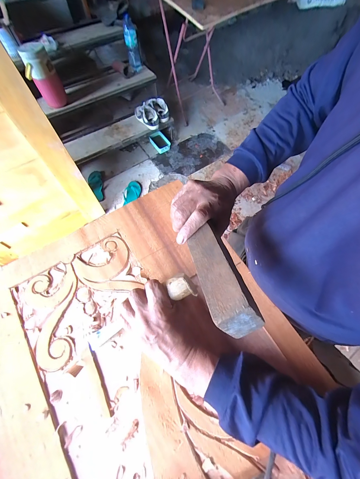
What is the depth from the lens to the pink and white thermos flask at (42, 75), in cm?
111.3
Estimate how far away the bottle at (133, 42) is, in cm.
132.5
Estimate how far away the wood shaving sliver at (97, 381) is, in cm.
34.4
